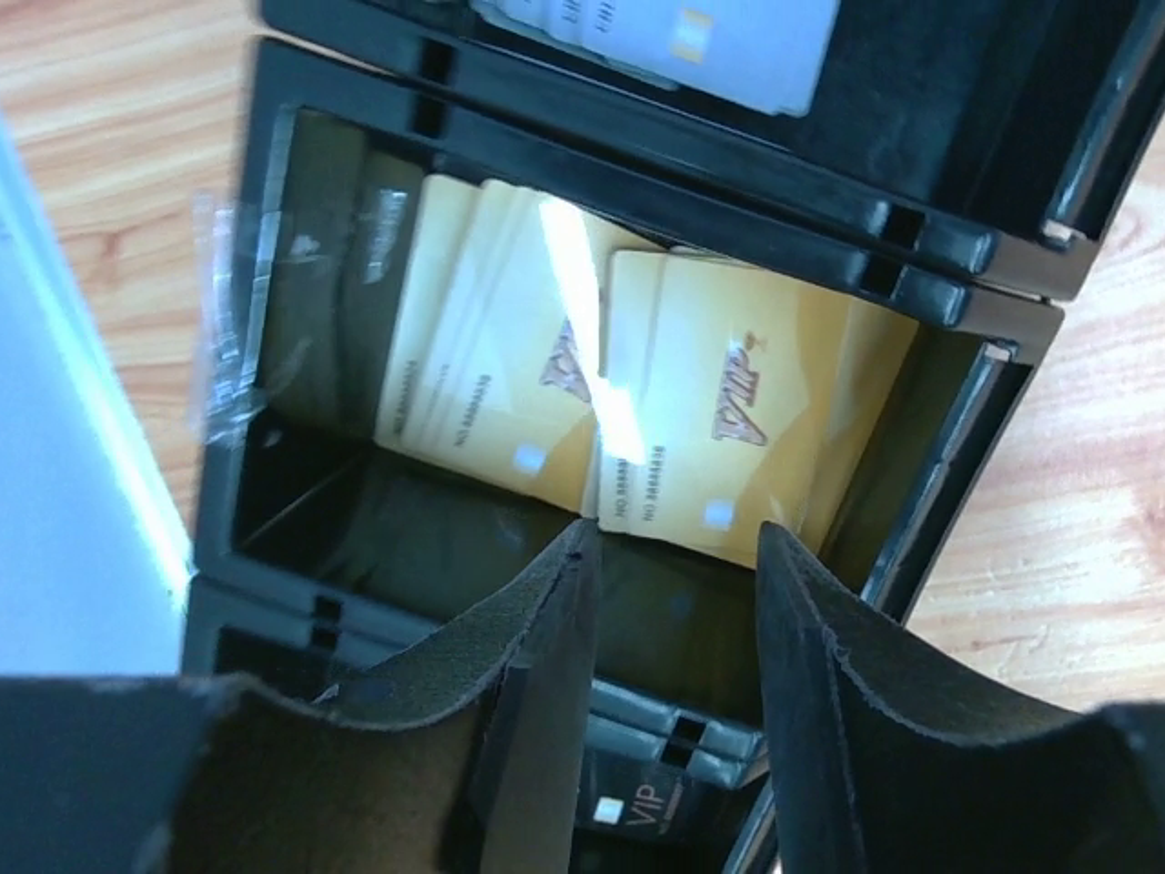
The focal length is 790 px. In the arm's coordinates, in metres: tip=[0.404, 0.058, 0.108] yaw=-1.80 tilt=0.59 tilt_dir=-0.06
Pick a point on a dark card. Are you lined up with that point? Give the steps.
Dark card: pixel (627, 802)
Spot straight below the gripper: (708, 417)
Error right in the picture ≈ -0.025 m
Error up in the picture ≈ -0.148 m
Picture right, in the arm's axes = (cos(yaw), sin(yaw)) = (cos(-1.80), sin(-1.80)) = (-0.227, -0.974)
Picture up, in the arm's axes = (-sin(yaw), cos(yaw)) = (0.974, -0.227)
Move = error right * picture right + error up * picture up = -0.025 * (-0.227, -0.974) + (-0.148) * (0.974, -0.227) = (-0.138, 0.058) m
New position = tip + move = (0.404, 0.058) + (-0.138, 0.058) = (0.266, 0.116) m
Length of the move = sqrt((-0.138)^2 + 0.058^2) = 0.150 m
Lined up (within 0.02 m)? 0.150 >= 0.02, so no
